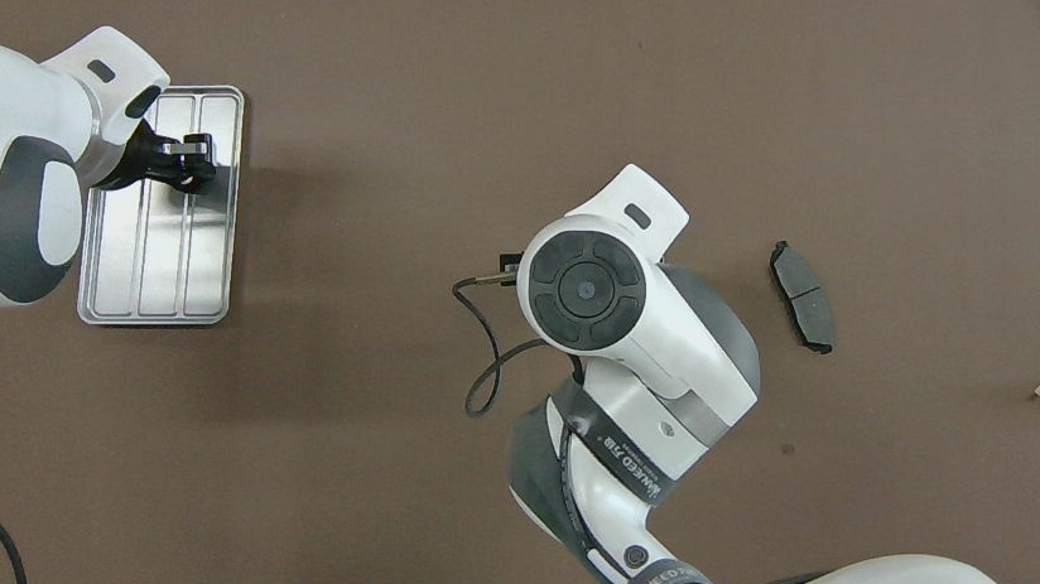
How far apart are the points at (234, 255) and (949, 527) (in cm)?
75.3
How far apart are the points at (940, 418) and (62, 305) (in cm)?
87.6
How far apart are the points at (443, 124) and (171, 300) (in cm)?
31.8
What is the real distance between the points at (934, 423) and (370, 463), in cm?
55.6
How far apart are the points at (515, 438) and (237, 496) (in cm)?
42.6
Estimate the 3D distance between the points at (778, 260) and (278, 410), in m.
0.514
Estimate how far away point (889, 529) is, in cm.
84.5
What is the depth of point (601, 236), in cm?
51.3
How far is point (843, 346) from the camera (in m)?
0.861
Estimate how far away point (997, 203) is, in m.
0.887
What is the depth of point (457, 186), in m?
0.883
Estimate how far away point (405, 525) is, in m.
0.832
